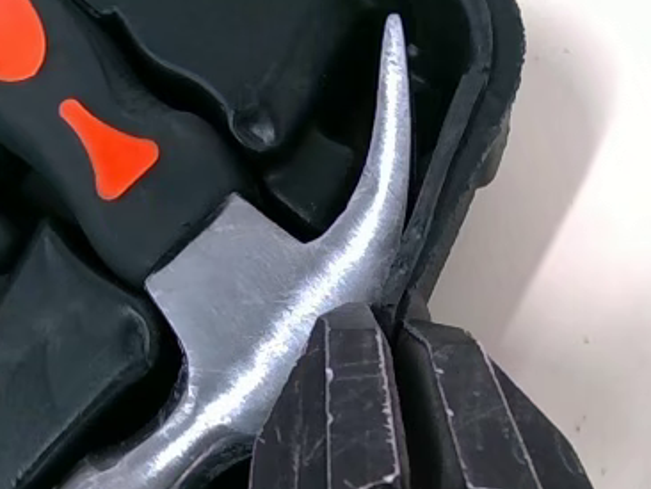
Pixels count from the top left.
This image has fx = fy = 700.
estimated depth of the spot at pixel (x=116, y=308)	11 centimetres
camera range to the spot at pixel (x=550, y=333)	13 centimetres
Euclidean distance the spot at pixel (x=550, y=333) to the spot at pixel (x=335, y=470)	8 centimetres
